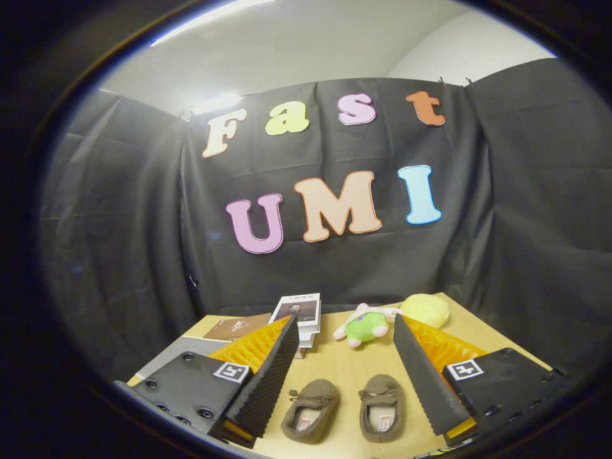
the wooden table at [346, 363] observed depth: 18.3 inches
lens-to-spot at pixel [219, 255] distance: 43.5 inches
Distance (the wooden table at [346, 363], the spot at pixel [385, 250]): 24.9 inches
the spot at pixel [480, 218] camera depth: 31.6 inches
deeper object, the spot at pixel [249, 216] vs the spot at pixel [385, 250]: the spot at pixel [249, 216]
